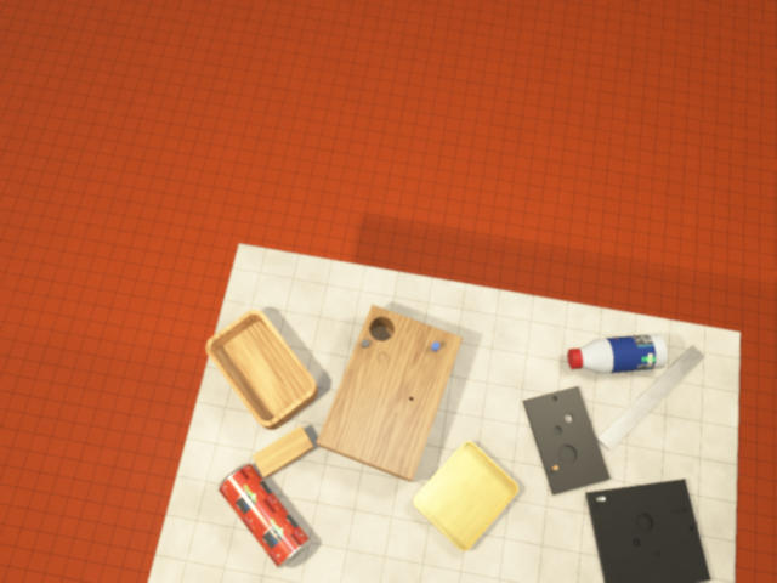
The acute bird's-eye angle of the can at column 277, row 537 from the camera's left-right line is 49 deg.
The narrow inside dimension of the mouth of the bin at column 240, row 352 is 0.08 m.
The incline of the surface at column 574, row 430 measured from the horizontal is 0 deg.
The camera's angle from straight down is 18 deg.
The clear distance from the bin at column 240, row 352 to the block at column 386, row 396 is 0.03 m.
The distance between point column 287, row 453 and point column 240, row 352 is 0.16 m.
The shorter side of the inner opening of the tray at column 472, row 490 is 0.09 m.
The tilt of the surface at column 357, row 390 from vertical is 90 deg.
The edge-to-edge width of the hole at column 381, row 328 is 0.04 m.
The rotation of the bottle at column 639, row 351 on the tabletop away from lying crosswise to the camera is 6 deg.
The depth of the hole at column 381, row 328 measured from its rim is 0.05 m.
